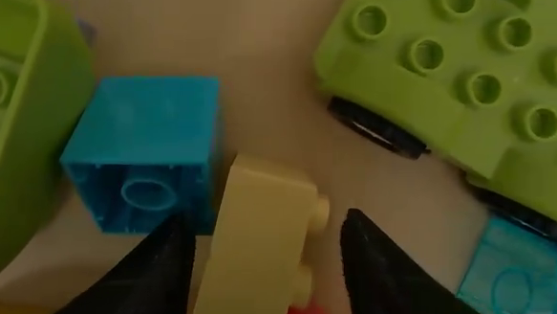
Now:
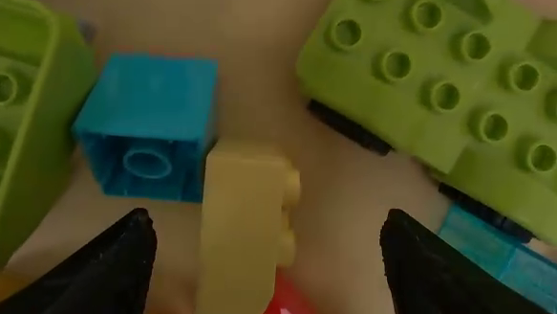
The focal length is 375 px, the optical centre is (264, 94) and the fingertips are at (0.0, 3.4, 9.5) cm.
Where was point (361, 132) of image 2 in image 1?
[392, 130]
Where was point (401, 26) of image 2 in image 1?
[430, 12]
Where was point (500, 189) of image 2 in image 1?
[552, 193]
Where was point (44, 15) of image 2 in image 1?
out of view
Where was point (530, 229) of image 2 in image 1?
out of view
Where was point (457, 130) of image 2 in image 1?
[498, 128]
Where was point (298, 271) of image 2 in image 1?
[319, 301]
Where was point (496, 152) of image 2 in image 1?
[545, 152]
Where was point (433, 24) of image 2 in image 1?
[465, 9]
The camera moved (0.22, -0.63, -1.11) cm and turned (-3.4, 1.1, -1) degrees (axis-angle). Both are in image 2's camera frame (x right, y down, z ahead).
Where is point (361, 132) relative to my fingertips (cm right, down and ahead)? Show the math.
Match in image 1: (392, 130)
Lens distortion: small
Corrected for the turn = (392, 130) rotated by (3.4, -1.1, 1) degrees = (383, 110)
Disparity in x = 383 - 361 = 22 px
Pixels from centre = 383 - 264 = 119 px
Depth = (focal length · move right - pixels from centre · move ahead) / disparity = (375 · 0.22 - 119 · (-1.11)) / 22 = (82.5 - (-132.09)) / 22 = 214.59 / 22 = 9.8 cm
Right of the camera = (x - centre x) · depth / focal length = (361 - 264) · 9.8 / 375 = 2.5 cm
Down from the camera = (y - centre y) · depth / focal length = (132 - 94) · 9.8 / 375 = 1.0 cm
From the fingertips = (right, down, depth) - fingertips = (2.5, 1.0, 9.8) - (0.0, 3.4, 9.5) = (2.5, -2.4, 0.3) cm
Between the fingers? no
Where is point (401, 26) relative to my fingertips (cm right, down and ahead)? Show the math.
Match in image 1: (430, 12)
Lens distortion: small
Corrected for the turn = (430, 12) rotated by (3.4, -1.1, 1) degrees = (425, -8)
Disparity in y = -8 - 26 = -34 px
Pixels from centre = -8 - 94 = -102 px
Depth = (focal length · move down - pixels from centre · move ahead) / disparity = (375 · (-0.63) - (-102) · (-1.11)) / (-34) = (-236.25 - 113.22) / (-34) = -349.47 / (-34) = 10.3 cm
Right of the camera = (x - centre x) · depth / focal length = (401 - 264) · 10.3 / 375 = 3.8 cm
Down from the camera = (y - centre y) · depth / focal length = (26 - 94) · 10.3 / 375 = -1.9 cm
From the fingertips = (right, down, depth) - fingertips = (3.8, -1.9, 10.3) - (0.0, 3.4, 9.5) = (3.8, -5.3, 0.8) cm
Between the fingers? no
